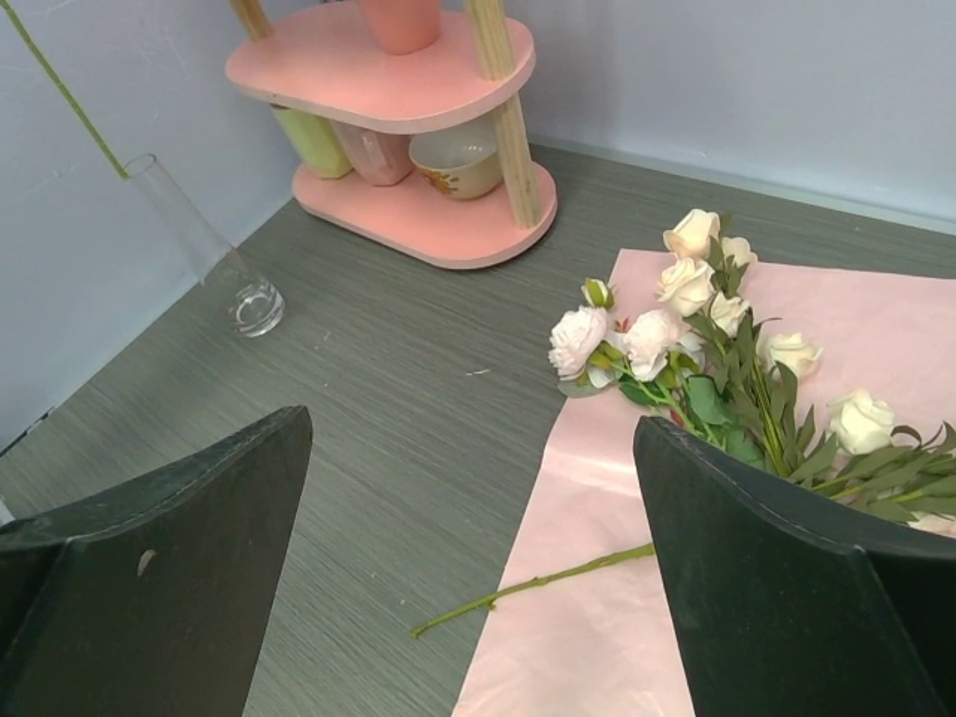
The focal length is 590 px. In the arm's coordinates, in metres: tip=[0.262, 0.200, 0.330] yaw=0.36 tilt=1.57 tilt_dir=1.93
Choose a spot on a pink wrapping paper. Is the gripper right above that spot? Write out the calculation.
Pink wrapping paper: pixel (583, 646)
Going straight down, the gripper lands at: (591, 679)
Gap right in the image ≈ -0.003 m
Gap up in the image ≈ 0.020 m
Image right, in the arm's axes = (cos(yaw), sin(yaw)) = (cos(0.36), sin(0.36)) = (0.936, 0.352)
Image up, in the arm's axes = (-sin(yaw), cos(yaw)) = (-0.352, 0.936)
Move = gap right × image right + gap up × image up = -0.003 × (0.936, 0.352) + 0.020 × (-0.352, 0.936) = (-0.010, 0.018) m
New position = tip + move = (0.262, 0.200) + (-0.010, 0.018) = (0.252, 0.218) m
Distance to move = √((-0.010)² + 0.018²) = 0.021 m
Lined up (within 0.02 m)? 0.021 ≥ 0.02, so no
